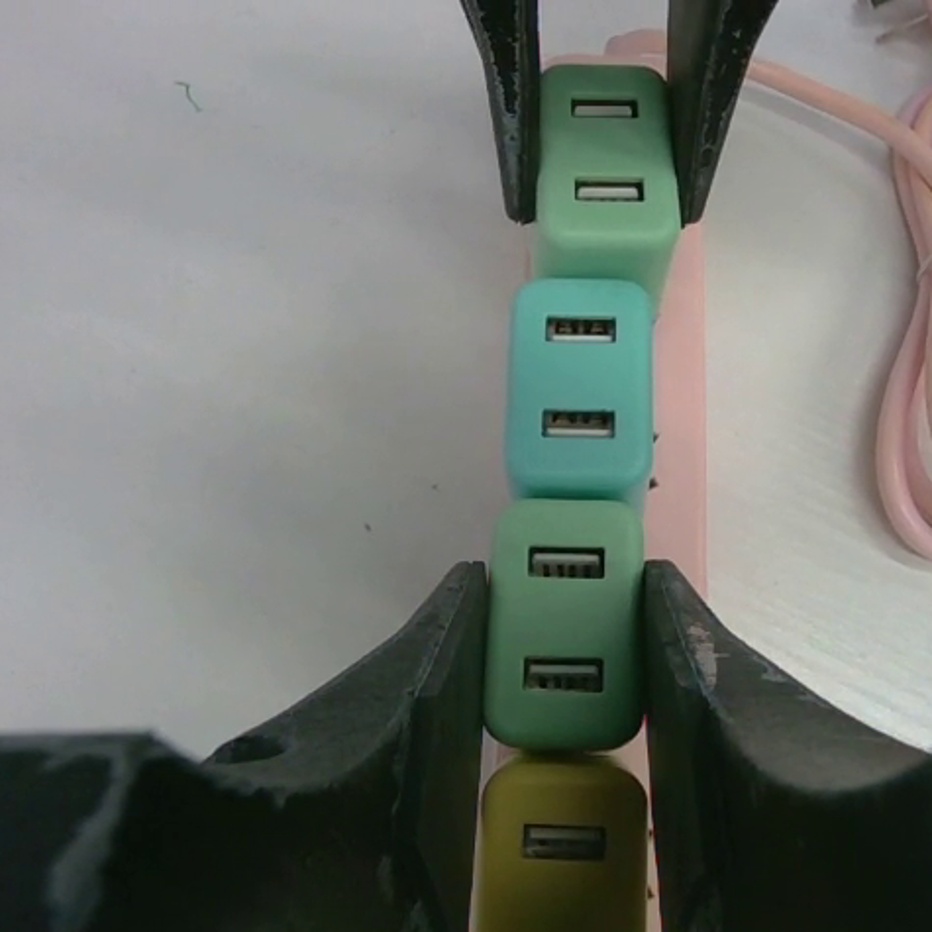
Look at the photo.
How far is the teal plug at (579, 387) away from the olive plug at (558, 842) (mm)?
73
Tell me how wide the teal plug at (579, 387) is. Measure in mm.
25
